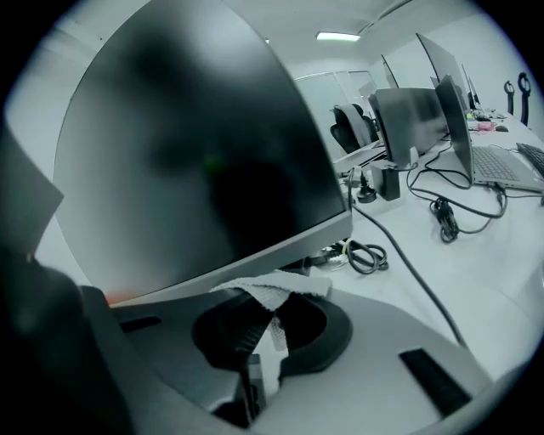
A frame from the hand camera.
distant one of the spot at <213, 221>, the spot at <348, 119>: The spot at <348, 119>.
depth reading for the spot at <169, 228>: 77mm.
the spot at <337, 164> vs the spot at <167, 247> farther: The spot at <337, 164>.
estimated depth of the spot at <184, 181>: 68mm.
